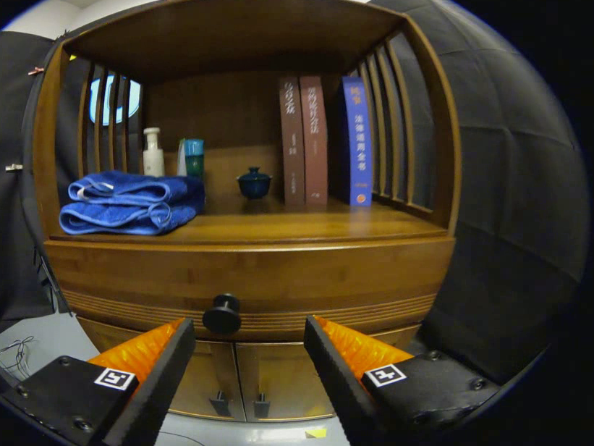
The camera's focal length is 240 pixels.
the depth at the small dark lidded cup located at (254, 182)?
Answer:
approx. 428 millimeters
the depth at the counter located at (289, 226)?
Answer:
approx. 277 millimeters
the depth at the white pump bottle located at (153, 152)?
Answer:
approx. 383 millimeters
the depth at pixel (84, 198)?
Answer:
approx. 210 millimeters
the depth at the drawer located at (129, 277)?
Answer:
approx. 212 millimeters
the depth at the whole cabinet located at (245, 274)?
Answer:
approx. 227 millimeters
